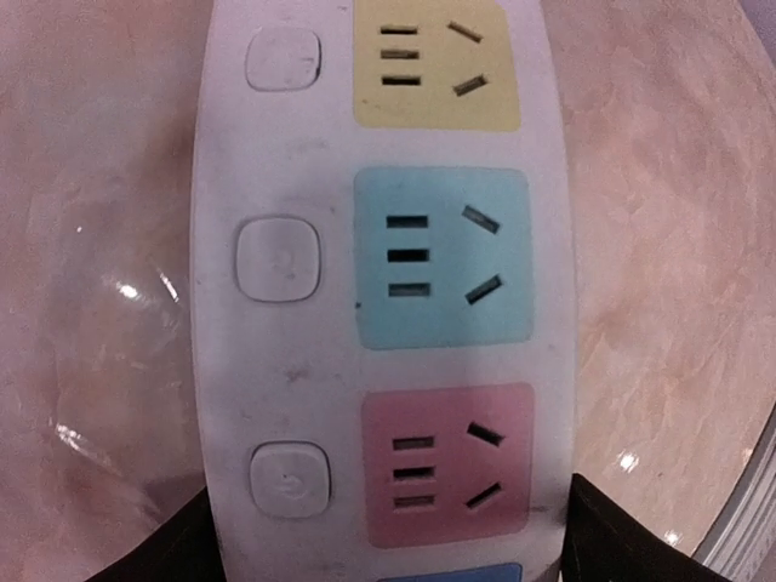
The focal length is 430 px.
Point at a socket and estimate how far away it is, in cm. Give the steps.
Location: (443, 233)
Edges: (444, 169), (444, 346)
Apparent size = 346 − 169 = 177 px
Actual size ≈ 3.3 cm
Depth = focal length × actual size ÷ apparent size = 430 × 3.3 ÷ 177 = 8.0 cm
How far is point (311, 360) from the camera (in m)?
0.074
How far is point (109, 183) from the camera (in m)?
0.094
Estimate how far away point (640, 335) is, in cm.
14.9
